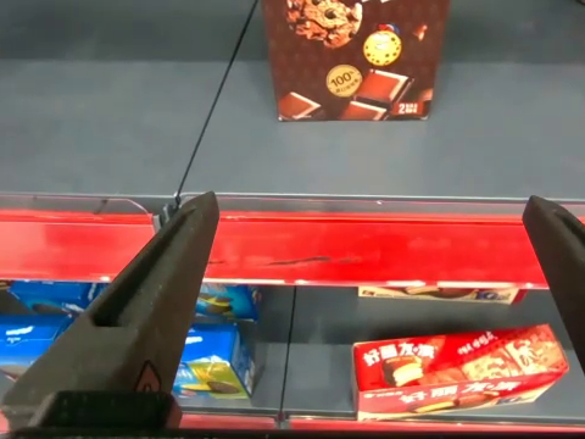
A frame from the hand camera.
**Question:** Let me know the length of the red box at (457, 365). Give it in centimeters.
**Answer:** 25.0 cm

